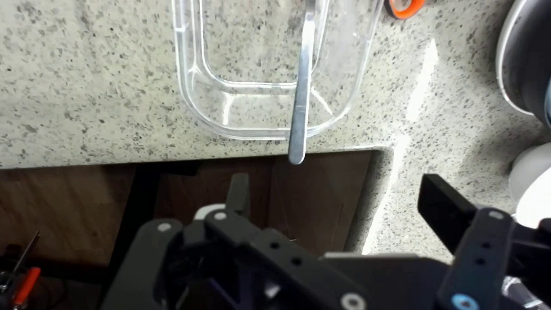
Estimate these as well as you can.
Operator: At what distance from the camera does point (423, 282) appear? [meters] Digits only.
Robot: 0.085
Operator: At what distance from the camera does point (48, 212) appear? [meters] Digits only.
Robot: 1.369
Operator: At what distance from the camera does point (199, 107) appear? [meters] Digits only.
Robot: 0.282
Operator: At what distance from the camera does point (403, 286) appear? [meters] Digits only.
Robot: 0.084
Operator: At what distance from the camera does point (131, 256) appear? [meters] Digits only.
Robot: 0.093
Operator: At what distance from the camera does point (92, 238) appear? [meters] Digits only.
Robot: 1.499
